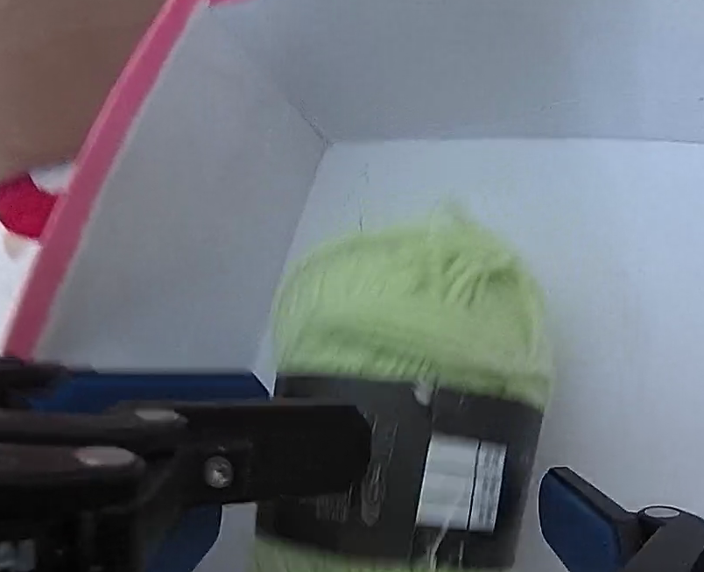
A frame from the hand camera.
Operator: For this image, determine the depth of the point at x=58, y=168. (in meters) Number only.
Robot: 0.401
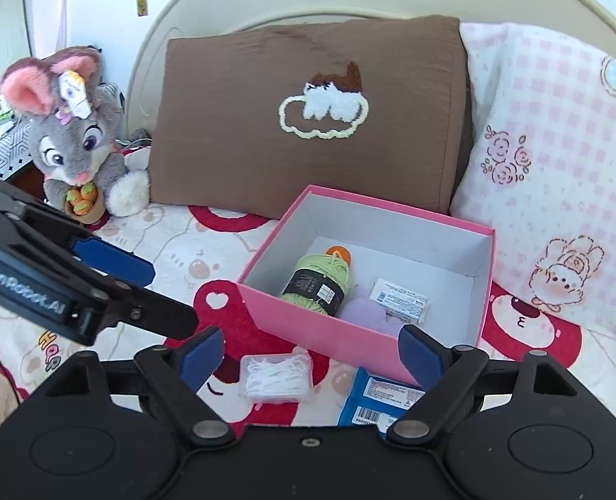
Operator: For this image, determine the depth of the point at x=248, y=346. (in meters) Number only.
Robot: 0.457
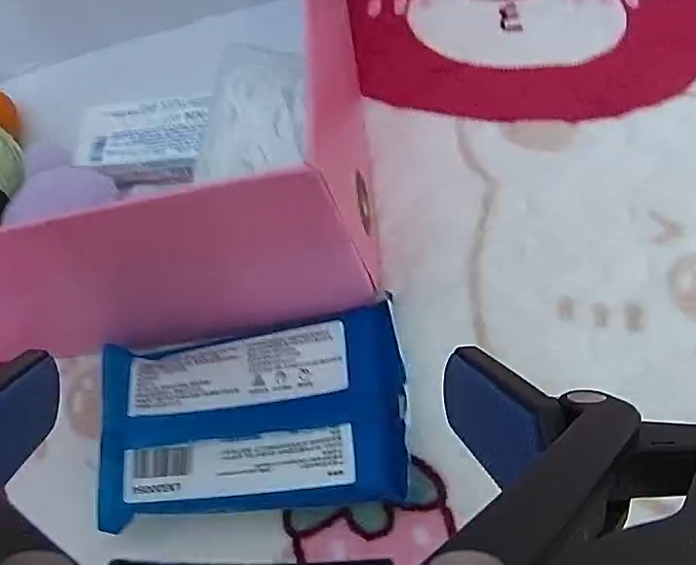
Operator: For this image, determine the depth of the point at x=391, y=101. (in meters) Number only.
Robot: 0.346
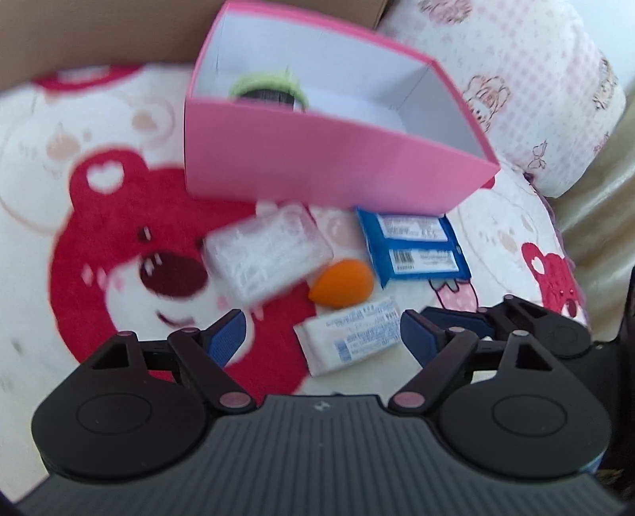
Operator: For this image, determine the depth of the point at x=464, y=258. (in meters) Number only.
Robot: 0.309
